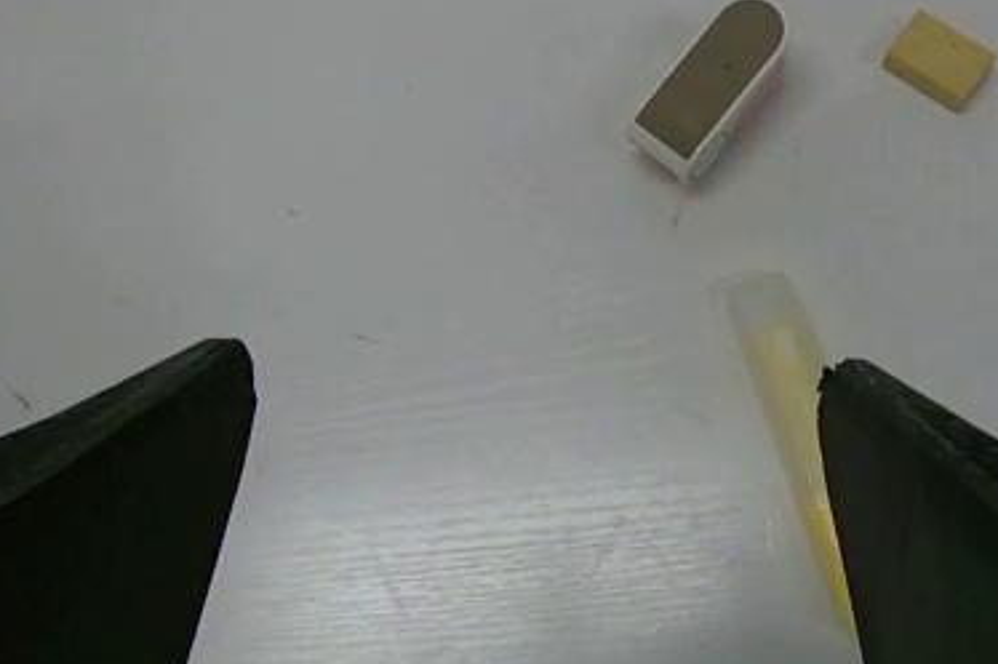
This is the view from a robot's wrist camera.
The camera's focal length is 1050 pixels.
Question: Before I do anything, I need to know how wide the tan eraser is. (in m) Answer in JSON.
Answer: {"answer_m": 0.03}

